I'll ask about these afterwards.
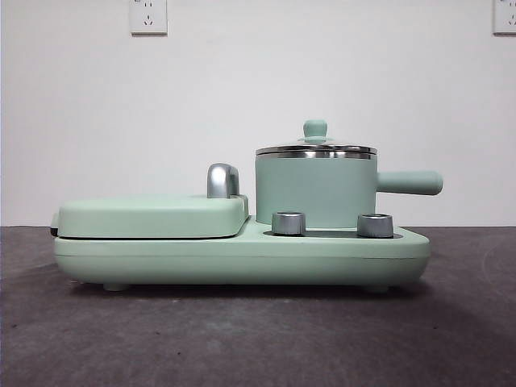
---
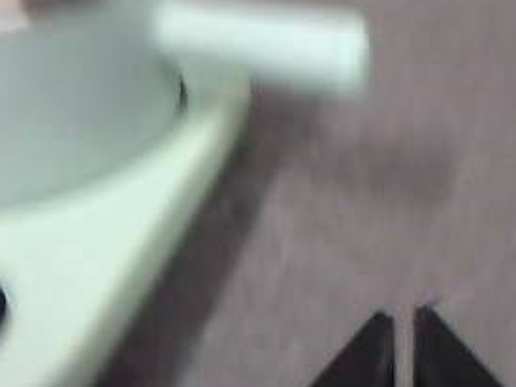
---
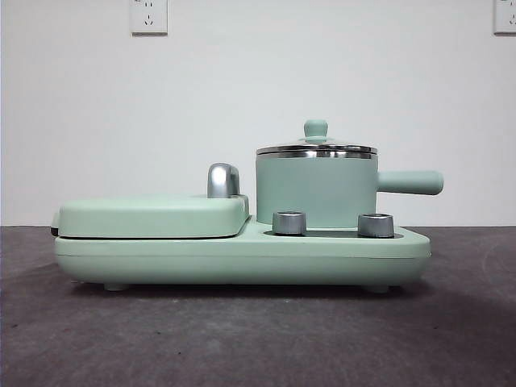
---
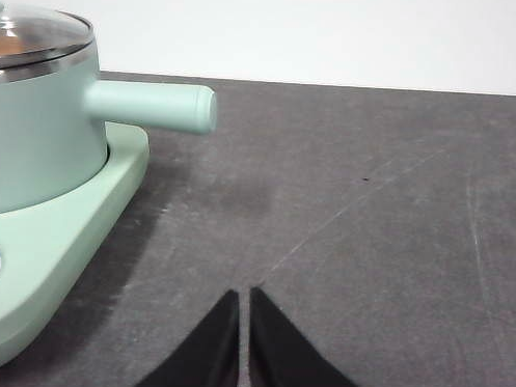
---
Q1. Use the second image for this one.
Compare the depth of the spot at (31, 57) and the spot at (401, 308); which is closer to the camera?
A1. spot at (31, 57)

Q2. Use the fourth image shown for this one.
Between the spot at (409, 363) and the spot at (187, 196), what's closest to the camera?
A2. spot at (409, 363)

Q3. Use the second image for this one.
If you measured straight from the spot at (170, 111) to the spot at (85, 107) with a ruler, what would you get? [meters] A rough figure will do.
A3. 0.05

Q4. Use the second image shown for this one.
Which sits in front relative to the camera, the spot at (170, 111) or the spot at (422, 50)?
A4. spot at (170, 111)

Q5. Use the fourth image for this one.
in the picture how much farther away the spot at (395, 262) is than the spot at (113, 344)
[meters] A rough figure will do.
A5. 0.08

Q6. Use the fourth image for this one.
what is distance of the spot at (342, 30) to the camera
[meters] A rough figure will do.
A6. 0.67

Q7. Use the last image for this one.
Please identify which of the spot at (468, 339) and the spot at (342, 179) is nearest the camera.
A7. spot at (468, 339)

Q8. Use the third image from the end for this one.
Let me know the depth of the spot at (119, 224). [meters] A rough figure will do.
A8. 0.33

